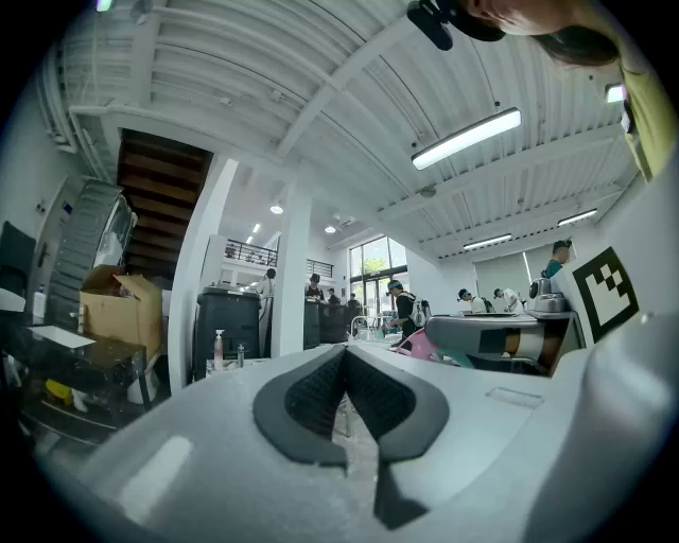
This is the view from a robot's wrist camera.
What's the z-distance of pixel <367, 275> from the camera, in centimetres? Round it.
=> 654 centimetres
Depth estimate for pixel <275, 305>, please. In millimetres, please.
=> 1339 millimetres
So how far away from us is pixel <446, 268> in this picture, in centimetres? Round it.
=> 489 centimetres
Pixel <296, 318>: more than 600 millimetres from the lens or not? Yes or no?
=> yes
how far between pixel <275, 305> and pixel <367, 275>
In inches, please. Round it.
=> 215 inches
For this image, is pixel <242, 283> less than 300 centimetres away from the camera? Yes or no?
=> no
